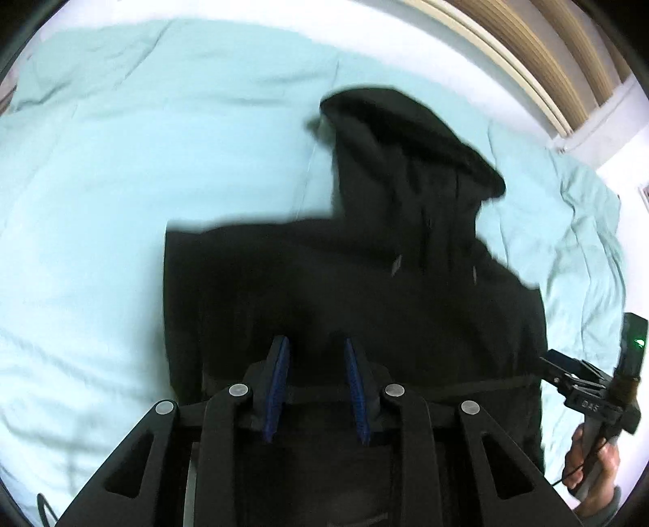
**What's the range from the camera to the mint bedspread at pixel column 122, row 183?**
17.9 centimetres

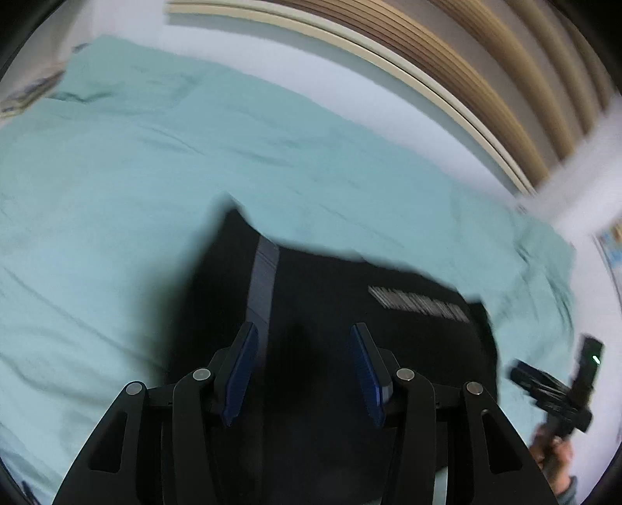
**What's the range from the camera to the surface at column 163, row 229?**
26.0 centimetres

